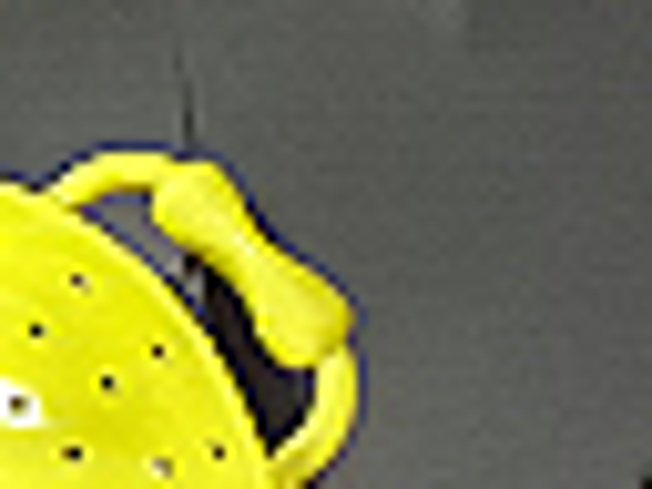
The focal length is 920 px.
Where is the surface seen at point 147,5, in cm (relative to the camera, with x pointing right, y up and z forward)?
(-10.4, 14.2, 52.9)

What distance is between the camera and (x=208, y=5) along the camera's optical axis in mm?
467

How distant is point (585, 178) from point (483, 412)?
0.349 feet

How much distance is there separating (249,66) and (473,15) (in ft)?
0.350

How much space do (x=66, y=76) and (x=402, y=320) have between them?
0.856 ft

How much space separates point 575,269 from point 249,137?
0.510ft

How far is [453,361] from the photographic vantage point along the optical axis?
0.418m

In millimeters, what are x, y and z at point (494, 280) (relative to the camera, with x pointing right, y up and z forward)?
(68, -14, 417)

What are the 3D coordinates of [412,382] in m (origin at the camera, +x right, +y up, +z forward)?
(0.035, -0.059, 0.421)

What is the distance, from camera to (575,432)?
40.0cm

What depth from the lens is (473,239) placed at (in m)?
0.422

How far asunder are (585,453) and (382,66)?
185mm

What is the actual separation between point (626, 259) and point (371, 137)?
0.116m

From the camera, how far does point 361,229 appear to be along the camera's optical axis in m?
0.434

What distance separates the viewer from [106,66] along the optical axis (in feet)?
1.742

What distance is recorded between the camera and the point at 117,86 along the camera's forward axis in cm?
52.4

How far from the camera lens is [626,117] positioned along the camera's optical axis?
41.2 cm

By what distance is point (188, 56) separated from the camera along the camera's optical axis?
46.6 cm
